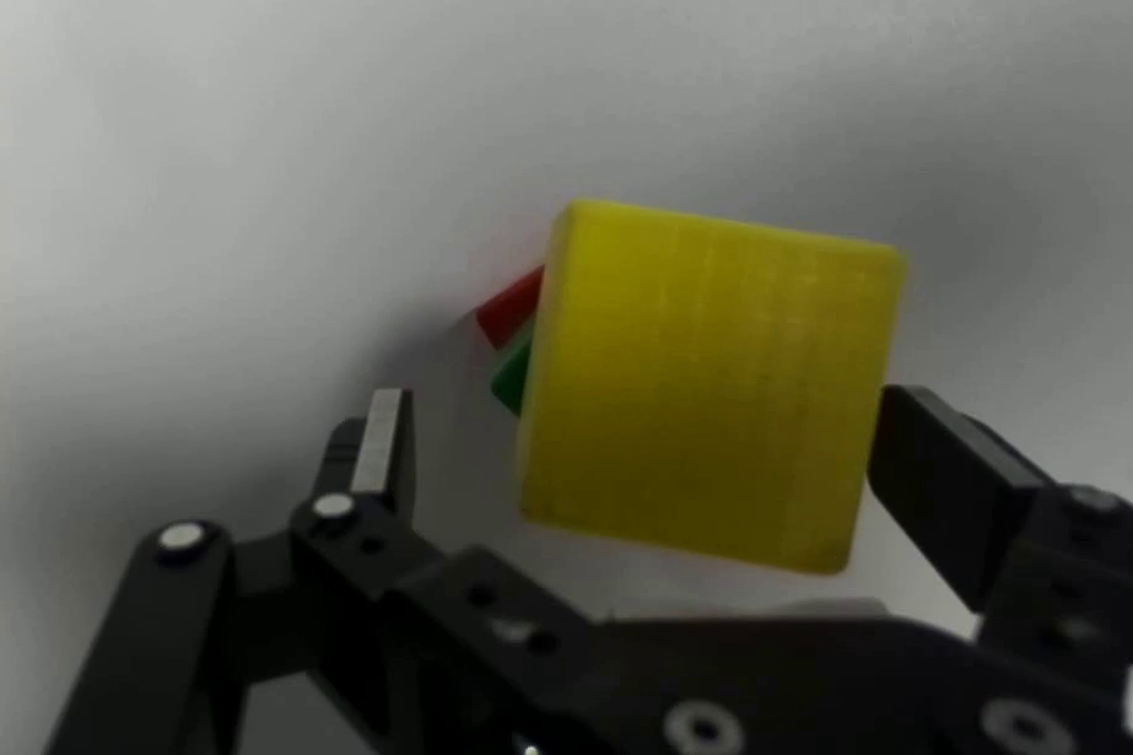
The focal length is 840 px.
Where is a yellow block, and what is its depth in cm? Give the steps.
Pixel: (710, 387)
Endpoints: (673, 549), (732, 221)
Size in pixels = √((732 − 673)² + (549 − 221)²) = 333 px
True size ≈ 5.5 cm
Depth = focal length × true size ÷ size in pixels = 840 × 5.5 ÷ 333 = 13.9 cm
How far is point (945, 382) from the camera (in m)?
0.27
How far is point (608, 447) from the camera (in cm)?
14.1
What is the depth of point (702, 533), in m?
0.14
